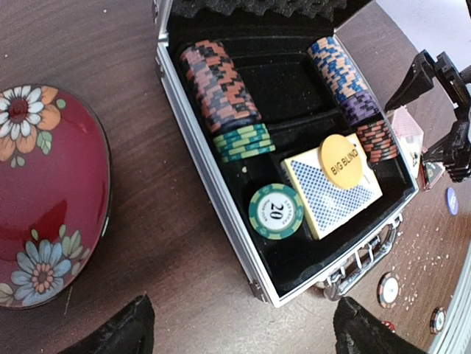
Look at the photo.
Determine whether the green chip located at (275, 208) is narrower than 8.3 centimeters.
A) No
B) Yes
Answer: B
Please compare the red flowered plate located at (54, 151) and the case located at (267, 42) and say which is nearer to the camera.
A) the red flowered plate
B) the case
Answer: A
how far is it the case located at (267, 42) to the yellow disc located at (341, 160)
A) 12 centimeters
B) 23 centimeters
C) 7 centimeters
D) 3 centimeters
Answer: A
